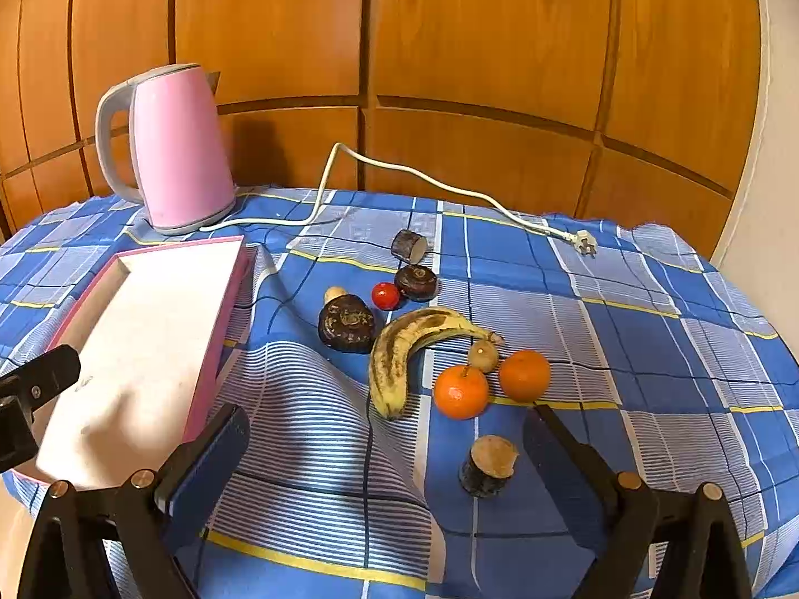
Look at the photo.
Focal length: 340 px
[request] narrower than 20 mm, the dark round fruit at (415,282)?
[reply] nope
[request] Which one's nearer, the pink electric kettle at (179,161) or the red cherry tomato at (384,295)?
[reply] Pretty sure it's the red cherry tomato.
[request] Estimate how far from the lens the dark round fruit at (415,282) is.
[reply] The depth is 333 mm.
